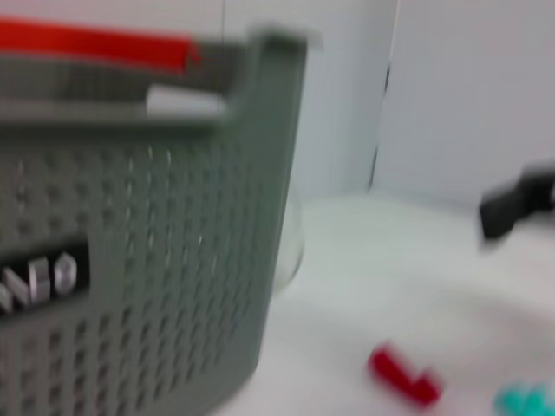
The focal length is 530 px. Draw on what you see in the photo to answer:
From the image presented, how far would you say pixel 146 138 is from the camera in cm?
20.5

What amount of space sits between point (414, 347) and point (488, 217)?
166 mm

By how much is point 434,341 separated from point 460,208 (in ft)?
1.624

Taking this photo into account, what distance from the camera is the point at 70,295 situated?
0.196m

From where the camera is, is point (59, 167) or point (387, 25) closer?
point (59, 167)

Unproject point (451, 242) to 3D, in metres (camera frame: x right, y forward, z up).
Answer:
(0.225, 0.667, -0.039)

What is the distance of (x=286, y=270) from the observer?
0.483m

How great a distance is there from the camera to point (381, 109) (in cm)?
92.1

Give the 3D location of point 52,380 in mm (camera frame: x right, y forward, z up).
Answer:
(-82, 199, -64)

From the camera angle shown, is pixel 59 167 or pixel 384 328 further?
pixel 384 328

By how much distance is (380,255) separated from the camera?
587 millimetres

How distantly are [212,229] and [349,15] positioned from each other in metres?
0.620

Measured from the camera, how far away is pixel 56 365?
0.653 feet

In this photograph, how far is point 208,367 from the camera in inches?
10.79

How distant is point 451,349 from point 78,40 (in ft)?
1.222

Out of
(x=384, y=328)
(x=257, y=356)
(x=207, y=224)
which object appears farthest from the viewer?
(x=384, y=328)

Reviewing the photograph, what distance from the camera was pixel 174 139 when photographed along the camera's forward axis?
21.6 cm
